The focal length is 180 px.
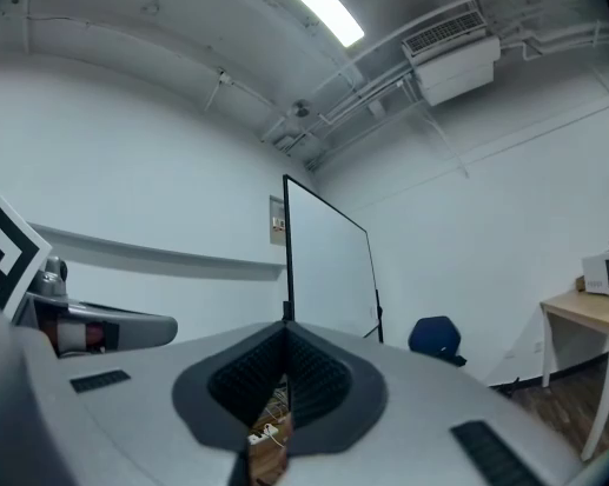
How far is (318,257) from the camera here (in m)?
0.858

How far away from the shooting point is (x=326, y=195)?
2.525 metres

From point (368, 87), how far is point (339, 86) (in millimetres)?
318

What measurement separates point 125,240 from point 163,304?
48.9 centimetres

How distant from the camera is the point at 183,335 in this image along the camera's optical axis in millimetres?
1014

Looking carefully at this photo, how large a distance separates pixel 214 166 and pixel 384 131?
84.16 inches

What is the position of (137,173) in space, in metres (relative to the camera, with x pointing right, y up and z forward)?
(-1.150, 0.473, 0.874)

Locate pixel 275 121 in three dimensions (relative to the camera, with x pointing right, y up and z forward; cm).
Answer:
(-33.0, 144.5, 183.4)

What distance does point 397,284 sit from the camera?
1765 millimetres

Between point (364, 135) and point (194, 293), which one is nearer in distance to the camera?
point (194, 293)

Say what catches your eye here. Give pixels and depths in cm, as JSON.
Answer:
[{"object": "white rectangular whiteboard", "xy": [328, 266], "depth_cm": 91.6}]

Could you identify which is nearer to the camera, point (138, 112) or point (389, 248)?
point (138, 112)

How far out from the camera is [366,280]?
1.401m

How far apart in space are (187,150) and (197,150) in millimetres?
92

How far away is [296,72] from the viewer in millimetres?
1430

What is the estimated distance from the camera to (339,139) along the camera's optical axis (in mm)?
2420

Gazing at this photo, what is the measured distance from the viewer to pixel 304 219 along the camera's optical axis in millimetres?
830

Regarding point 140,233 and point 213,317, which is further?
point 213,317
